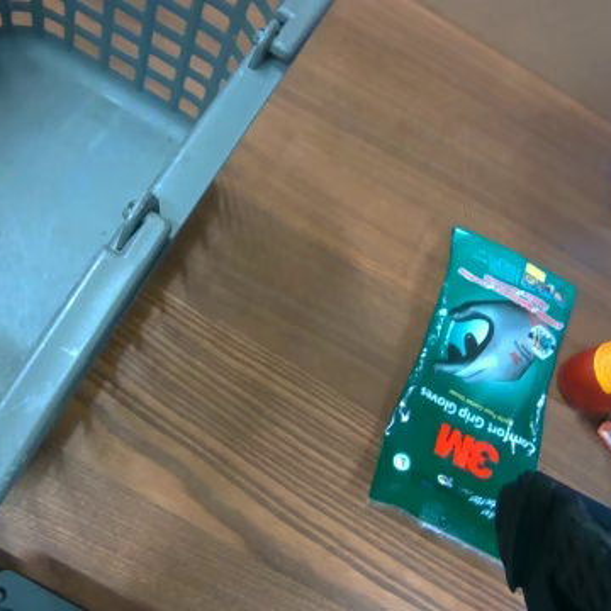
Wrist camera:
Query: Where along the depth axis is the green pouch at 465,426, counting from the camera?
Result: 0.472 m
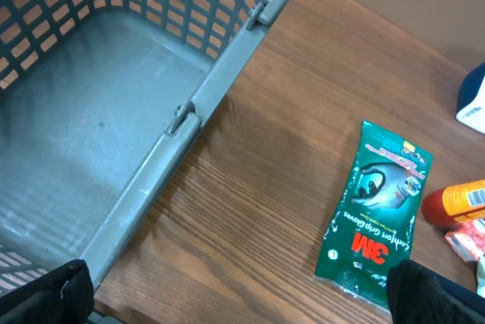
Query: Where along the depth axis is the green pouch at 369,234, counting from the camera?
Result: 0.472 m
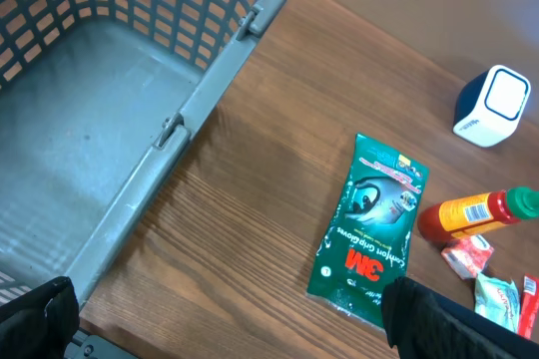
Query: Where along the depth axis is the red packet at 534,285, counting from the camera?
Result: 0.533 m
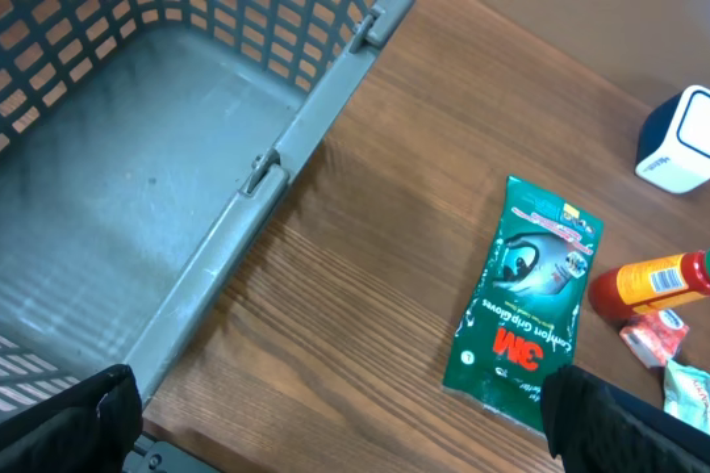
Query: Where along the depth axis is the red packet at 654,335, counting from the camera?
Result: 0.502 m
